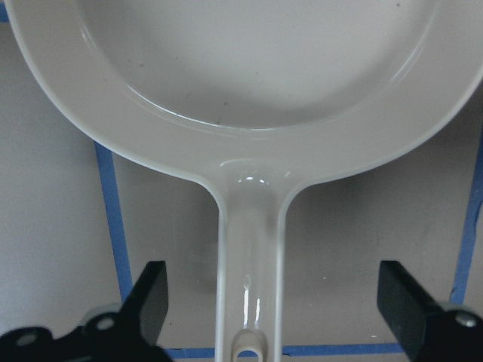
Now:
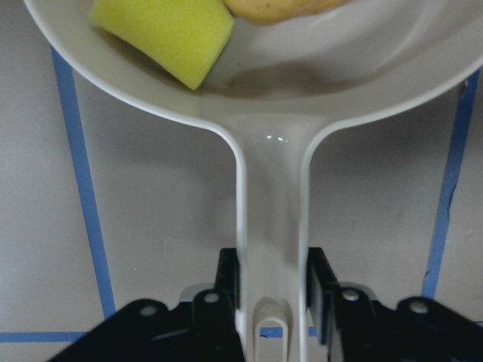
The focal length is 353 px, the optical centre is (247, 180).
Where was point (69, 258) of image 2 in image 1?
[95, 275]
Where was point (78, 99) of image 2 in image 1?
hidden
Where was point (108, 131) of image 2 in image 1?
hidden
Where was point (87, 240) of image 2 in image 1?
[112, 258]
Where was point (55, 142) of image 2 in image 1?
[84, 161]
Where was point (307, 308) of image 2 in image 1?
moved
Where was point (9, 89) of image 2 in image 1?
[40, 110]
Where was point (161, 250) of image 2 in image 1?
[186, 267]
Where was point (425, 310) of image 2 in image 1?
on the gripper
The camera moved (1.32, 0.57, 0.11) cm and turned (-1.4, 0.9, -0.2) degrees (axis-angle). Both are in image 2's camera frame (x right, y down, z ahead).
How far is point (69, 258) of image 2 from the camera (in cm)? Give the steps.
In image 1: (95, 275)
Lens distortion: small
Corrected for the turn = (95, 275) rotated by (1.4, -0.9, 0.2) degrees = (89, 266)
Parallax in x = 89 - 69 = 20 px
Pixels from centre = 89 - 247 = -158 px
Depth = (focal length × move right - pixels from centre × move ahead) / parallax = (353 × 1.32 - (-158) × 0.11) / 20 = (465.96 - (-17.38)) / 20 = 483.34 / 20 = 24.2 cm
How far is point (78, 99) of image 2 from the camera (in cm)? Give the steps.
In image 1: hidden, so can't triangulate
Estimated depth ≈ 21.0 cm
